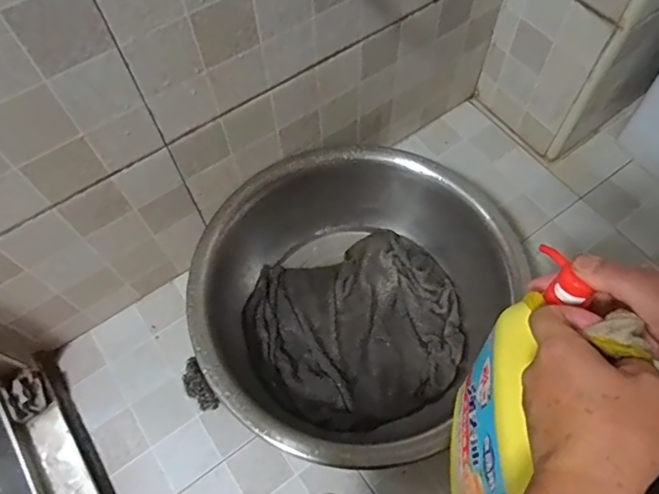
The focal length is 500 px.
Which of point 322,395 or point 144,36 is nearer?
point 144,36

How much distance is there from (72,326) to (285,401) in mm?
353

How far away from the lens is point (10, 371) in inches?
28.48

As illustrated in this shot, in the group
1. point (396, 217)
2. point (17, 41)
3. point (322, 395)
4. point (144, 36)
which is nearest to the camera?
point (17, 41)

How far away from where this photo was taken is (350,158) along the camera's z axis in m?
0.785

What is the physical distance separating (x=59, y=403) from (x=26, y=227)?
29.7cm

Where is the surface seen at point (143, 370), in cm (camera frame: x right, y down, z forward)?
(-28.9, 19.2, 78.2)

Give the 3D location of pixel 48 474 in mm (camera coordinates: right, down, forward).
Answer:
(-377, 305, 675)

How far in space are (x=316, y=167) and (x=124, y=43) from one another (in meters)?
0.347

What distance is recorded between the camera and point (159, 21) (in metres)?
0.496

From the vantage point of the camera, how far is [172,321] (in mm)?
815

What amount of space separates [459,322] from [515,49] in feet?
1.594

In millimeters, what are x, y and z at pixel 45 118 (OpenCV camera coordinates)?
(-280, -127, 496)

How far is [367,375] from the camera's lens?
0.749 metres

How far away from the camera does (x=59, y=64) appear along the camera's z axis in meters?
0.466

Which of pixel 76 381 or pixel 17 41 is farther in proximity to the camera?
pixel 76 381

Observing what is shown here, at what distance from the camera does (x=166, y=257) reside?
0.801 m

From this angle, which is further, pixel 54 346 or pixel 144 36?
pixel 54 346

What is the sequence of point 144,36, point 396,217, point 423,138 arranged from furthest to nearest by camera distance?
point 423,138 → point 396,217 → point 144,36

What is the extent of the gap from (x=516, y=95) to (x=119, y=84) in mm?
712

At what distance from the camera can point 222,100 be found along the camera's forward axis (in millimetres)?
625

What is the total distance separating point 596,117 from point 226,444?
942 millimetres

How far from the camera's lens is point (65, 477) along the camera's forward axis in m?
0.677
